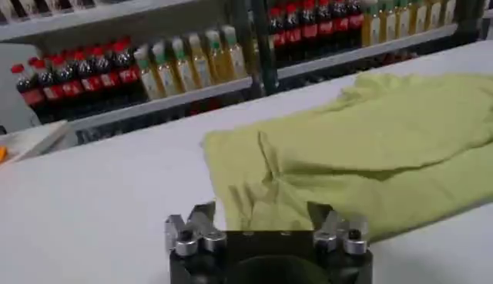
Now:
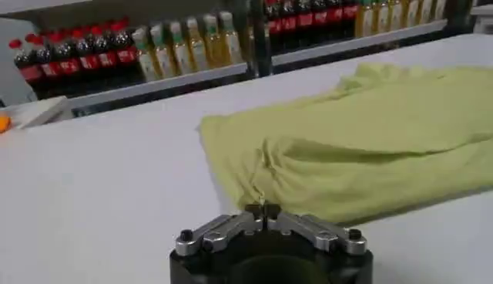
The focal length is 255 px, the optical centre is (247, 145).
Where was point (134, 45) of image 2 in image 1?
[136, 64]
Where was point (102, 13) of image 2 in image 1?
[104, 33]
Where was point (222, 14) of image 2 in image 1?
[224, 29]
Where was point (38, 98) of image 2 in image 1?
[41, 122]
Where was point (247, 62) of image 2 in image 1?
[252, 76]
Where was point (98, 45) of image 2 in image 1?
[100, 65]
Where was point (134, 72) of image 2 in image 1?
[137, 92]
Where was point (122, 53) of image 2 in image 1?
[124, 73]
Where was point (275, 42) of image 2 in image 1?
[280, 54]
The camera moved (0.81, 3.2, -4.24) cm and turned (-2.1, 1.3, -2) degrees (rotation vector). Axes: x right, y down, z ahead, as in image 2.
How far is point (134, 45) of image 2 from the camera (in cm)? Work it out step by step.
Match in image 1: (136, 64)
Lens distortion: small
Corrected for the turn = (136, 64) rotated by (2.1, -1.3, 2) degrees = (131, 49)
Disparity in y = 49 − 45 = 4 px, too small to triangulate
Estimated depth ≈ 101.0 cm
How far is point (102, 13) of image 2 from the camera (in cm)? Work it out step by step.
Match in image 1: (104, 33)
Lens distortion: small
Corrected for the turn = (104, 33) rotated by (2.1, -1.3, 2) degrees = (98, 15)
Disparity in x = 98 − 102 = -4 px, too small to triangulate
Estimated depth ≈ 117.5 cm
